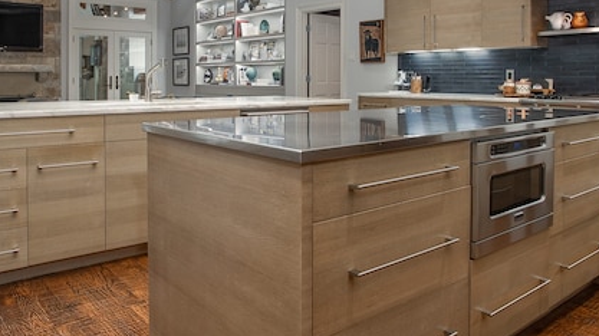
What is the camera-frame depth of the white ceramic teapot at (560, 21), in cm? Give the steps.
Edges: (545, 19), (572, 19)
True size parallel to the image plane ≈ 23.9 cm
Size in the image = 572 − 545 = 27 px
Focal length ≈ 520 px
Depth = focal length × true size / size in the image = 520 × 23.9 / 27 = 460.3 cm
